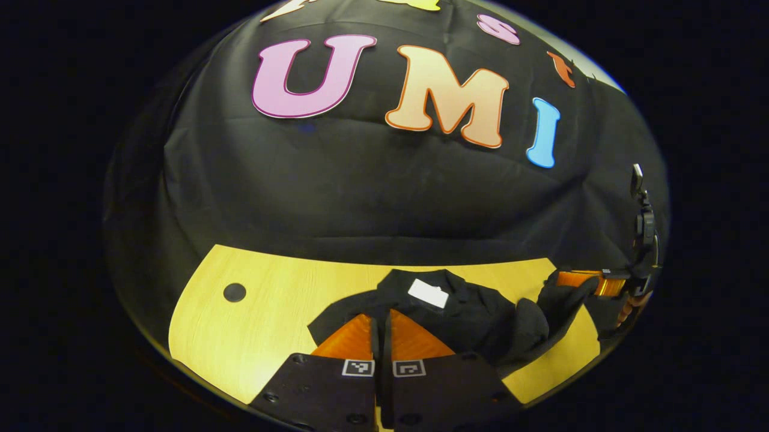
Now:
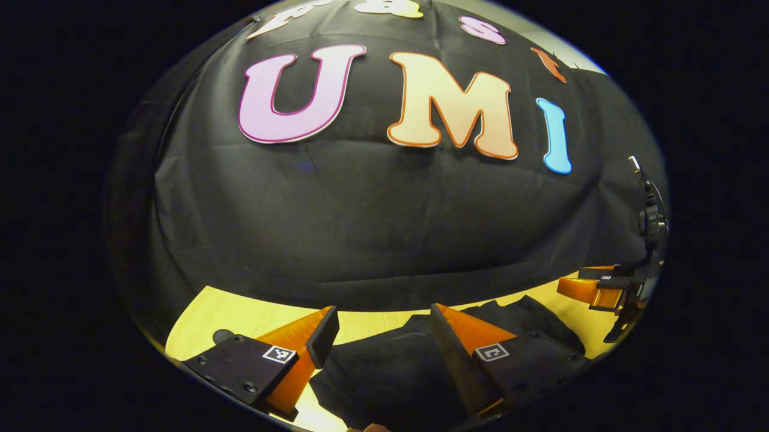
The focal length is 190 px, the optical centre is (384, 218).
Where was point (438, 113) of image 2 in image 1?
[432, 103]
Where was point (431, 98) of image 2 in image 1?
[428, 89]
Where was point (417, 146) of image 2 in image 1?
[409, 130]
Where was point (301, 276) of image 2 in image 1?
[300, 232]
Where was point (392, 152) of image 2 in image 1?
[388, 132]
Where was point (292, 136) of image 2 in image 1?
[301, 113]
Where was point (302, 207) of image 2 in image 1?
[307, 174]
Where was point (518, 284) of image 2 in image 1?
[489, 258]
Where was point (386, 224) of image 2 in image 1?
[376, 191]
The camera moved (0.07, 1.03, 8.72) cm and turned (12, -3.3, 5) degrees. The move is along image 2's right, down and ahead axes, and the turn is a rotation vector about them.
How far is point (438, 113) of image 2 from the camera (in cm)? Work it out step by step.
In image 1: (432, 103)
Lens distortion: too large to triangulate
Depth ≈ 34.2 cm
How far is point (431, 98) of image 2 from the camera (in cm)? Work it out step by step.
In image 1: (428, 89)
Lens distortion: too large to triangulate
Depth ≈ 32.7 cm
